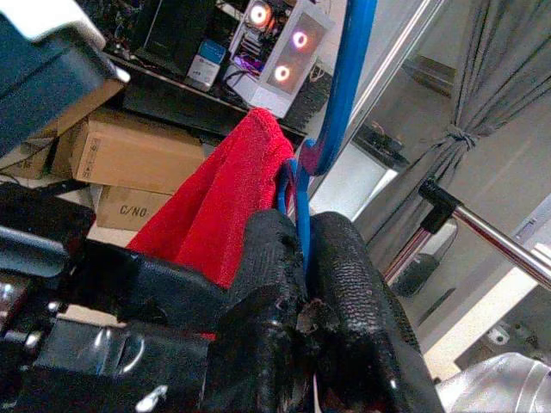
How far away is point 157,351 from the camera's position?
8.4cm

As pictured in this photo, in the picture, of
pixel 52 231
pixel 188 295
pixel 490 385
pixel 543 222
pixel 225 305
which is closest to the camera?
pixel 225 305

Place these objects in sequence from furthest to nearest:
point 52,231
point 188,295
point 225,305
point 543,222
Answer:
1. point 543,222
2. point 188,295
3. point 52,231
4. point 225,305

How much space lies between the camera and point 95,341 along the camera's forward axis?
84 millimetres

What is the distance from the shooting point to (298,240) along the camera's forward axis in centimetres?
7.6

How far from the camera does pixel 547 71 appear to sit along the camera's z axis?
1040 mm

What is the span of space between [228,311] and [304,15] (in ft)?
4.090

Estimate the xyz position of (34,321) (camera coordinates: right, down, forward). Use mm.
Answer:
(-60, 30, 88)

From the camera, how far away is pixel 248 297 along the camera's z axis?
6.1 centimetres

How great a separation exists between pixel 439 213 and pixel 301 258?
0.473 meters

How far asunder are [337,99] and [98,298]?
4.72 inches

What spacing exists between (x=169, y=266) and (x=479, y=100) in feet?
4.130

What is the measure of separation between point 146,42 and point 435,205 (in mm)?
961

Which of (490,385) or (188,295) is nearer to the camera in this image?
(188,295)

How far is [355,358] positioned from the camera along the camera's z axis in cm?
5.4

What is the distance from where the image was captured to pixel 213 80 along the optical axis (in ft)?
4.231

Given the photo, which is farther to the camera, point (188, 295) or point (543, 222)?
point (543, 222)

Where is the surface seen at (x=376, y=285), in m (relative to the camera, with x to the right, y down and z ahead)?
(0.019, 0.015, 0.063)

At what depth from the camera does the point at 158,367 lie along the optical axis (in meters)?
0.080

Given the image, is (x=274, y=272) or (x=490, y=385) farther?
(x=490, y=385)

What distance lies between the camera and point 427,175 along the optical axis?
3.859 ft

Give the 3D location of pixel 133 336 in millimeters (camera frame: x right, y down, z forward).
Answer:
(-35, 34, 86)
